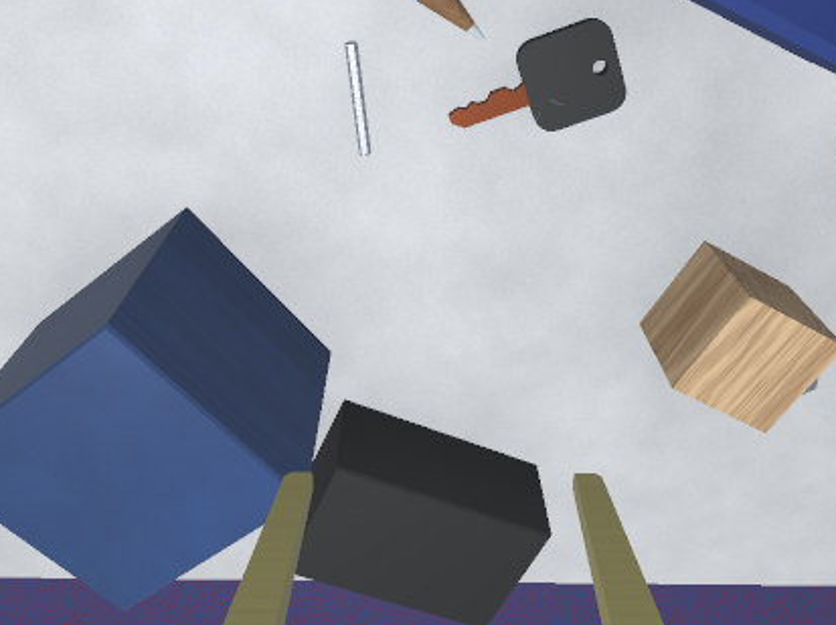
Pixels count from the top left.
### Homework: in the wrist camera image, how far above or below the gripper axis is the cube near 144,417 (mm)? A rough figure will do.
up: 2 millimetres

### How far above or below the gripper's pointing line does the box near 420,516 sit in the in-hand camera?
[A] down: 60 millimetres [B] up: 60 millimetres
A

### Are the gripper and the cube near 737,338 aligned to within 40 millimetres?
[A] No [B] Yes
A

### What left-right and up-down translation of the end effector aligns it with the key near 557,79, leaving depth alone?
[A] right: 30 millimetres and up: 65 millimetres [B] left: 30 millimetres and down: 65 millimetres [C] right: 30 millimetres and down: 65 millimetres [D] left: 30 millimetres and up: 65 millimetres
A

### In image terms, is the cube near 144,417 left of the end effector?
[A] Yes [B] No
A

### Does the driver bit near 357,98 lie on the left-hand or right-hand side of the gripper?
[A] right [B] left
B

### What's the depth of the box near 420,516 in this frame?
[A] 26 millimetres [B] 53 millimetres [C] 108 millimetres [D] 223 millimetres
D

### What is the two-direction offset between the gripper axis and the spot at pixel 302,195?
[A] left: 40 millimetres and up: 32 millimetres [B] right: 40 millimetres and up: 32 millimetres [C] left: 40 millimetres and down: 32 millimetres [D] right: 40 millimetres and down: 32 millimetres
A

